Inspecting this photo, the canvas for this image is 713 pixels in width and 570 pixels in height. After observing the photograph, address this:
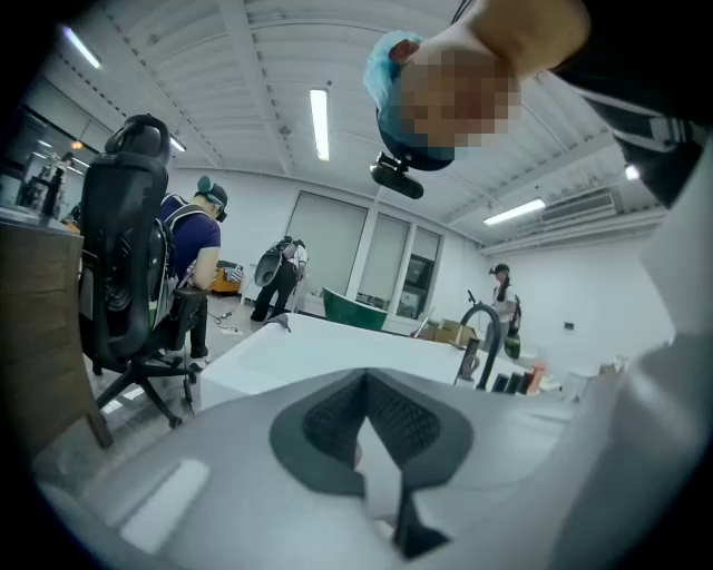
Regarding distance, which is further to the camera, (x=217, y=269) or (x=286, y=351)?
(x=217, y=269)

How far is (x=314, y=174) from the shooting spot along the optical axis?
292.4 cm

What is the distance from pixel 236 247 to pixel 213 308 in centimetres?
155.3

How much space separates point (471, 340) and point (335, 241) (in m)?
3.183

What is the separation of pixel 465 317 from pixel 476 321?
154.00 inches

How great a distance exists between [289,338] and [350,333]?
340mm

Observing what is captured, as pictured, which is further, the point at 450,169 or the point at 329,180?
the point at 329,180

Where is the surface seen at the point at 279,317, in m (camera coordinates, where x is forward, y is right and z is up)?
(0.718, -0.375, -0.152)

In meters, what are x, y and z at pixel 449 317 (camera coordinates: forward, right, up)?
(3.497, 2.011, -0.746)

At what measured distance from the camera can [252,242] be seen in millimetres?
2934

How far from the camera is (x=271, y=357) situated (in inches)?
20.54

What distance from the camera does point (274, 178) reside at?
117.37 inches

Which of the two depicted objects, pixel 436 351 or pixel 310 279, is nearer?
pixel 436 351

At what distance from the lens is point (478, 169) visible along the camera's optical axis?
1.787 metres

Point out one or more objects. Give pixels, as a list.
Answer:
- office chair (129, 267)

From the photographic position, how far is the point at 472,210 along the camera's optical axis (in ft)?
8.279

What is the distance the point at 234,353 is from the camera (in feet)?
1.086

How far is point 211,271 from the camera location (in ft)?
1.972
